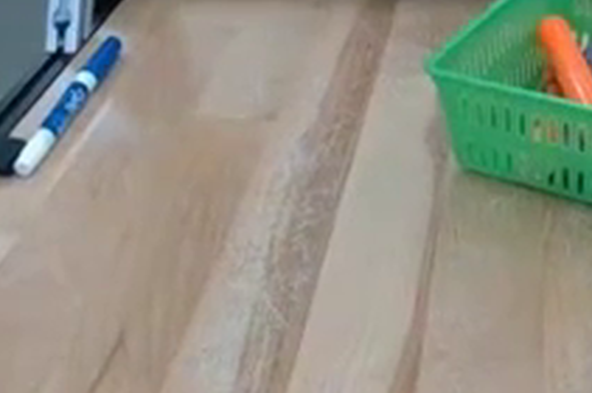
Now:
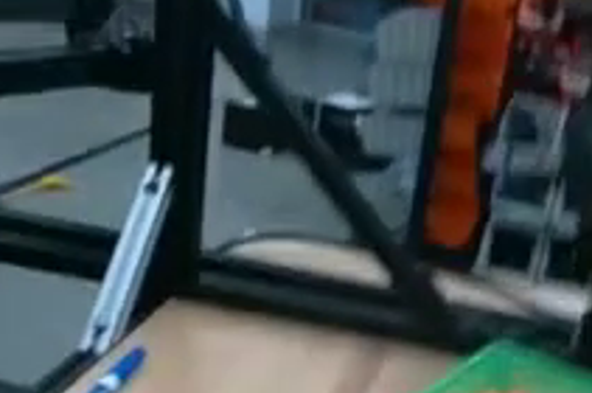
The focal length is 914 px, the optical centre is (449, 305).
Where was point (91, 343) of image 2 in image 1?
[57, 43]
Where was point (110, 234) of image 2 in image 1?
out of view
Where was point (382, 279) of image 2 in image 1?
out of view
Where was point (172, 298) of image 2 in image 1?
out of view
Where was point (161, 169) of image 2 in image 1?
out of view
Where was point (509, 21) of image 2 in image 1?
out of view
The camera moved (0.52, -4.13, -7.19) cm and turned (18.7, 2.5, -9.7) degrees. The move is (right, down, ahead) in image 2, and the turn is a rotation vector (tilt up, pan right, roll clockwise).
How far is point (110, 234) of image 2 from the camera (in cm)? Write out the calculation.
Same point in image 1: out of view, so can't triangulate
Depth ≈ 74.6 cm
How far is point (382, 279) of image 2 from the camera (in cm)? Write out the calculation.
Same point in image 1: out of view, so can't triangulate
Depth ≈ 75.9 cm
